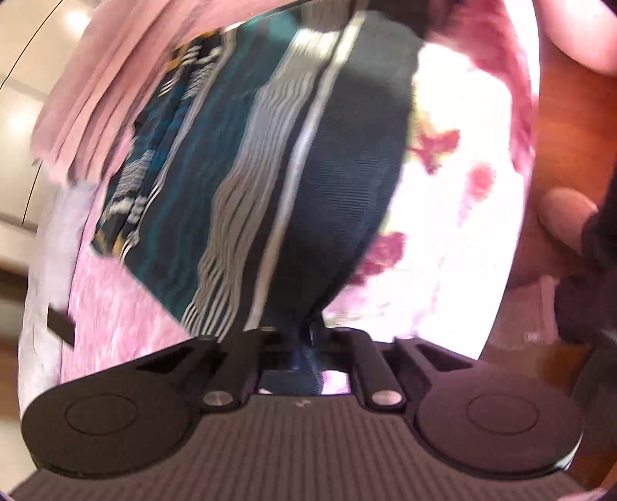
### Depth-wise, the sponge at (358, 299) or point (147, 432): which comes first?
This image doesn't seem to have a sponge in it.

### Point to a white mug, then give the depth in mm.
This photo doesn't show any white mug.

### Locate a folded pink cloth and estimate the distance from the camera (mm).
(96, 96), 520 millimetres

